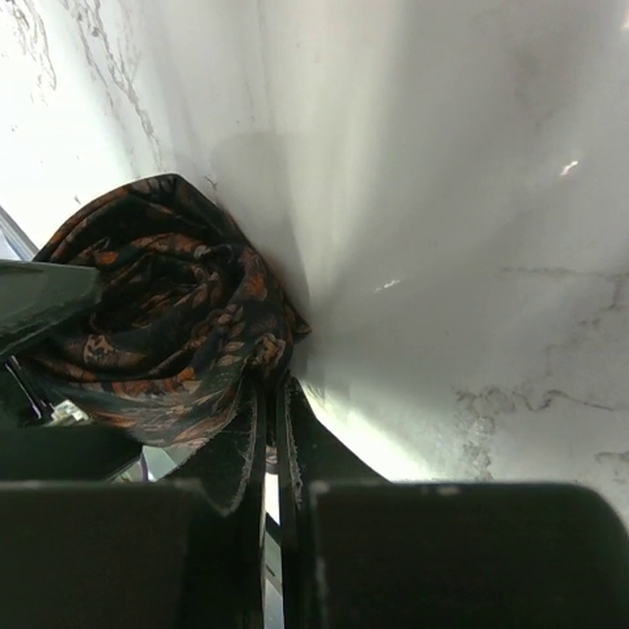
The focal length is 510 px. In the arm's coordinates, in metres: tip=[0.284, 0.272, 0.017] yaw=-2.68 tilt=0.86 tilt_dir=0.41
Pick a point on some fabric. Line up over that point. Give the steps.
Fabric: pixel (193, 315)
Spot straight below the gripper: (304, 365)
Error right in the image ≈ -0.012 m
Error up in the image ≈ 0.033 m
Image right, in the arm's axes = (cos(yaw), sin(yaw)) = (cos(-2.68), sin(-2.68)) = (-0.895, -0.445)
Image up, in the arm's axes = (-sin(yaw), cos(yaw)) = (0.445, -0.895)
Move = error right × image right + error up × image up = -0.012 × (-0.895, -0.445) + 0.033 × (0.445, -0.895) = (0.025, -0.024) m
Goal = tip + move = (0.284, 0.272) + (0.025, -0.024) = (0.309, 0.248) m
Distance to move = √(0.025² + (-0.024)²) = 0.035 m
Lined up before the move (within 0.02 m)? 0.035 ≥ 0.02, so no
